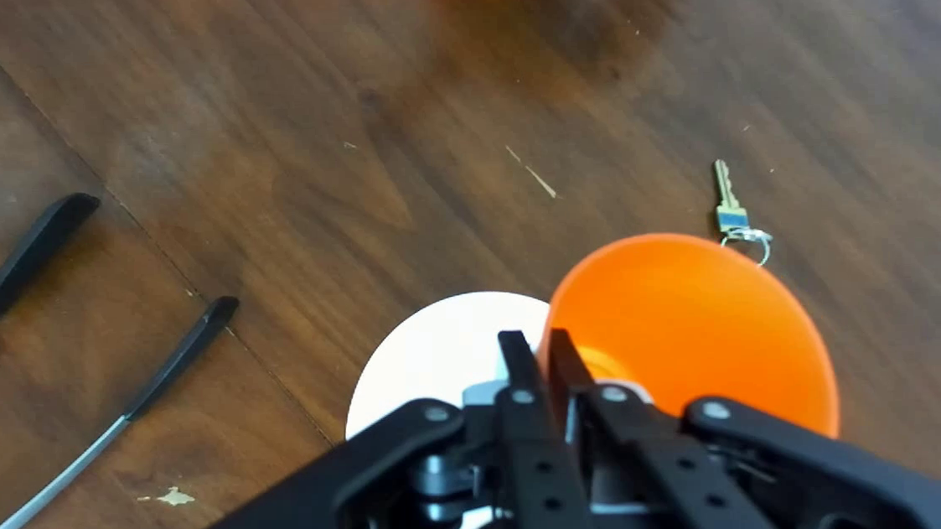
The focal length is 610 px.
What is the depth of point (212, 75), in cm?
33.2
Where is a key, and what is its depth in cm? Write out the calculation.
Location: (730, 211)
Edge pixels: (721, 159), (734, 229)
Span in the image = √((734 − 721)² + (229 − 159)²) = 71 px
Physical span ≈ 4.4 cm
Depth = focal length × physical span ÷ span in the image = 610 × 4.4 ÷ 71 = 37.8 cm
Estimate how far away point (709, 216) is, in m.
0.359
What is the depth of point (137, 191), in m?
0.312
